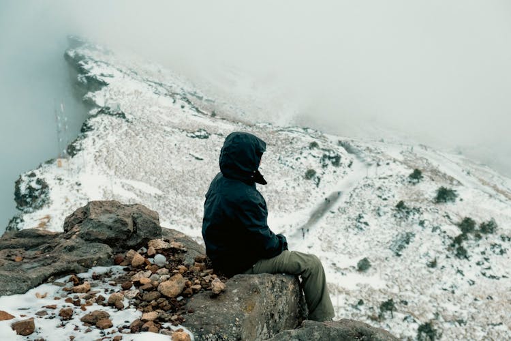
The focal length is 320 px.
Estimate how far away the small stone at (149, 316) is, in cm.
383.0
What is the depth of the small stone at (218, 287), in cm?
448.8
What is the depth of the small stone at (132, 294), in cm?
446.9
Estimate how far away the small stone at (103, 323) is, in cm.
366.2
